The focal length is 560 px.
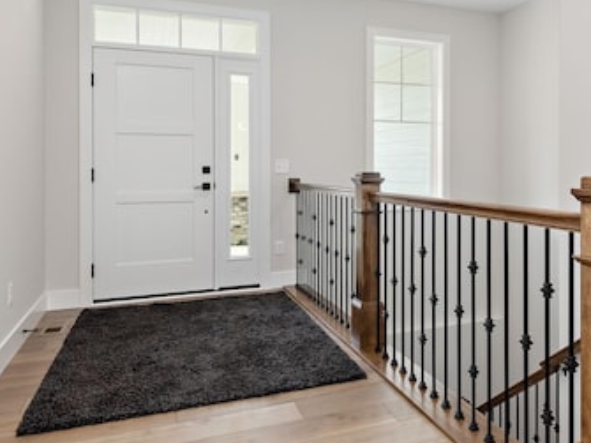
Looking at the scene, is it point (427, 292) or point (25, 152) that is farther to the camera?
point (427, 292)

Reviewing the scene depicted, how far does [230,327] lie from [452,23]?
141 inches

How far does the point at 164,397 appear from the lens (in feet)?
8.94

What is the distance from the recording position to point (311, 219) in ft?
15.6

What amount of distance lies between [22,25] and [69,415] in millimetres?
2397

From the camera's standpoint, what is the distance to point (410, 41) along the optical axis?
5.19 meters

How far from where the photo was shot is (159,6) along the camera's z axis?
462cm

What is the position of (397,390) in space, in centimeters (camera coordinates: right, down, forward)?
(49, 78, 261)

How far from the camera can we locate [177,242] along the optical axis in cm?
483

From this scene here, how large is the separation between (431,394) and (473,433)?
389 mm

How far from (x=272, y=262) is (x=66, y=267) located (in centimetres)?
156

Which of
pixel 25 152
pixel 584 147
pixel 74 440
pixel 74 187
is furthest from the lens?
pixel 74 187

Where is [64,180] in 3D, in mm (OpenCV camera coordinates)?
(-1708, -327, 4622)

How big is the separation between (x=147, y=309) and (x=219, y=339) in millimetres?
1027

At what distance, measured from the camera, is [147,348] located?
3477 millimetres

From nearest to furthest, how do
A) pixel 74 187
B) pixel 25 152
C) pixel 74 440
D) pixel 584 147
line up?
pixel 74 440 < pixel 584 147 < pixel 25 152 < pixel 74 187

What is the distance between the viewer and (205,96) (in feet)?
15.6

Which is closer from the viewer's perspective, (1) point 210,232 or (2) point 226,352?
(2) point 226,352

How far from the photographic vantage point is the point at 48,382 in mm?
3031

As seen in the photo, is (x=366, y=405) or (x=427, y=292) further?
(x=427, y=292)

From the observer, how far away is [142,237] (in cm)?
476

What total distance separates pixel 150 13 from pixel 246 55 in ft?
2.60

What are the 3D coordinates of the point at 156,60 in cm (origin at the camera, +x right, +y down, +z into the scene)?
(-108, -129, 466)
